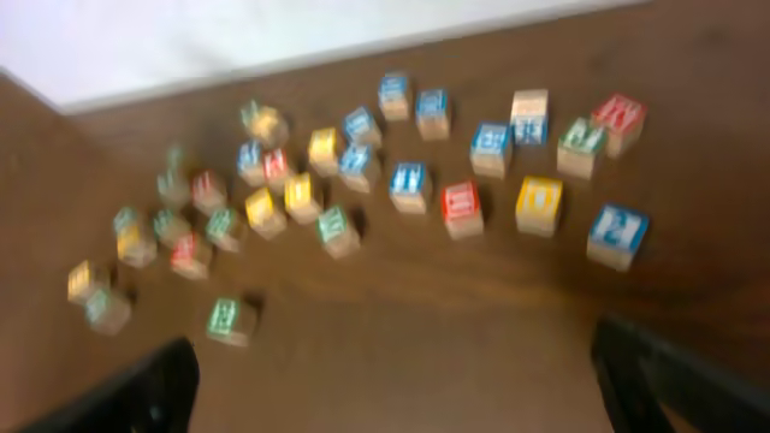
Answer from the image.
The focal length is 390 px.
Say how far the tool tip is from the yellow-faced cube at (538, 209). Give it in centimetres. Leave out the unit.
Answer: 24.5
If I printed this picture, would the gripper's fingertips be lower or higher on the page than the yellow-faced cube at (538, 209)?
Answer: lower
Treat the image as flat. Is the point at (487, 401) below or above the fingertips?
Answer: below
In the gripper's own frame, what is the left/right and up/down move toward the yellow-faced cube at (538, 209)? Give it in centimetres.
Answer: right: 12.1 / down: 5.1
